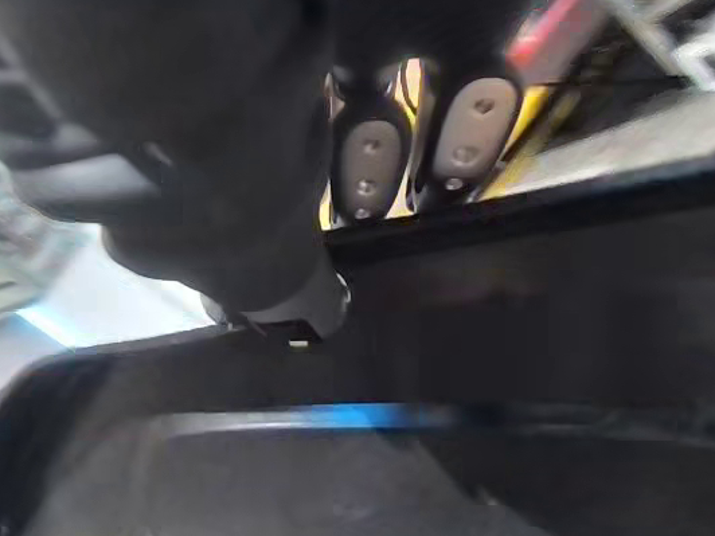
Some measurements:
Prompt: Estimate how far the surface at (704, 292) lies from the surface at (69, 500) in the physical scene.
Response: 21.0 cm.

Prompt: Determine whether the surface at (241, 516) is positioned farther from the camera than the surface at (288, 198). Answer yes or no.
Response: Yes.

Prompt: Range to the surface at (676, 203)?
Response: 9.9 cm.

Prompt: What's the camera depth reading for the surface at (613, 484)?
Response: 9.6 cm.

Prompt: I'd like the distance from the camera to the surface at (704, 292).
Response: 9.8 cm.

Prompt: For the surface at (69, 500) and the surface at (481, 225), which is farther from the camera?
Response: The surface at (69, 500).

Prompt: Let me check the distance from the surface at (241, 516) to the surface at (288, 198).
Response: 10.2 cm.

